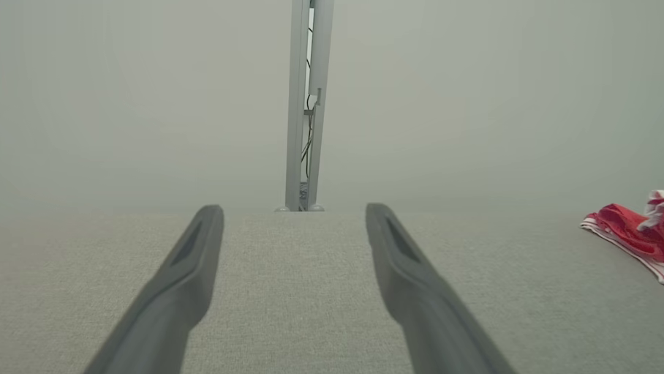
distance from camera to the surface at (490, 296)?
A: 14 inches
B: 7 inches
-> A
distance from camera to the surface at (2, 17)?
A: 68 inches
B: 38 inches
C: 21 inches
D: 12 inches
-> C
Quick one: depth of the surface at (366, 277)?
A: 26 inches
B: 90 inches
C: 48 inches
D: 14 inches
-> D
